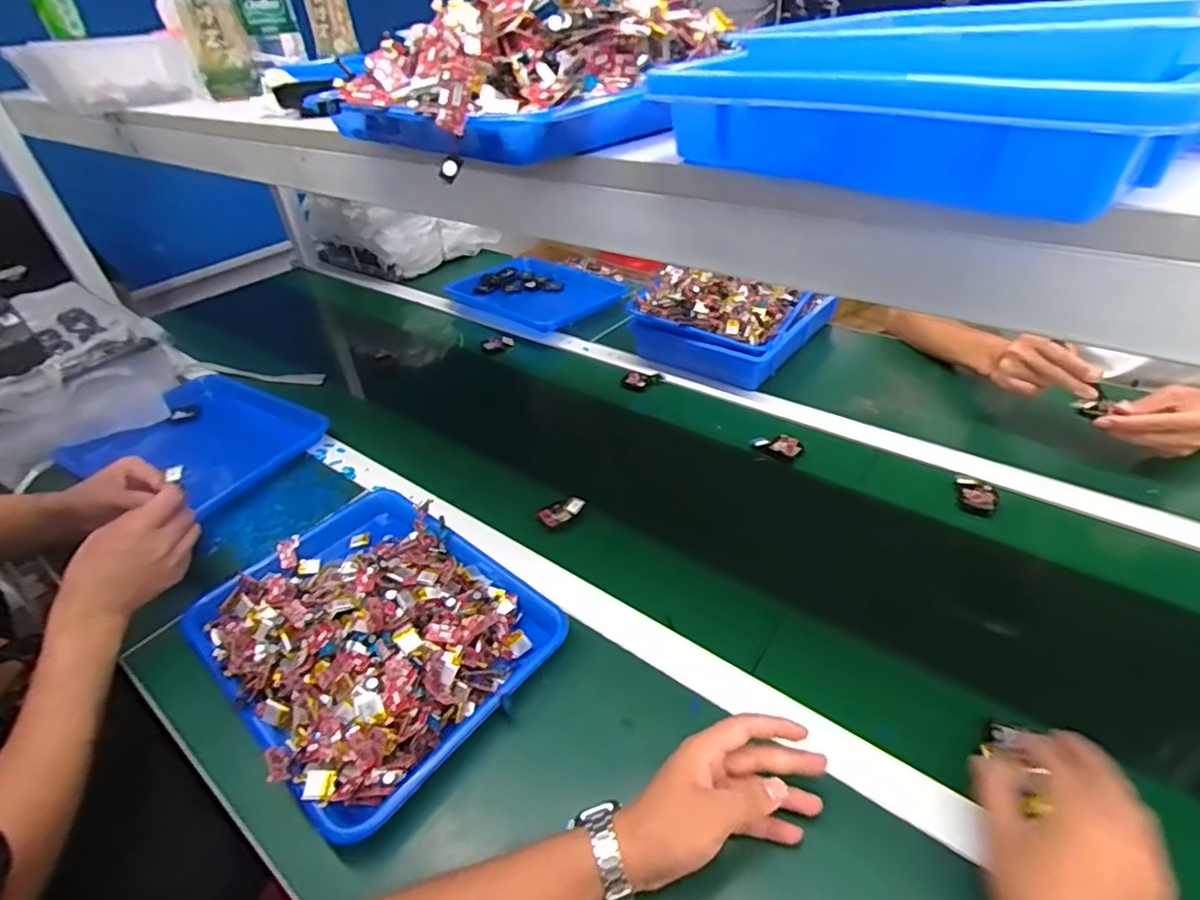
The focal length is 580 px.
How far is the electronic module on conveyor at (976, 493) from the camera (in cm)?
68.7
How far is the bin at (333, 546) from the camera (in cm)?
57.2
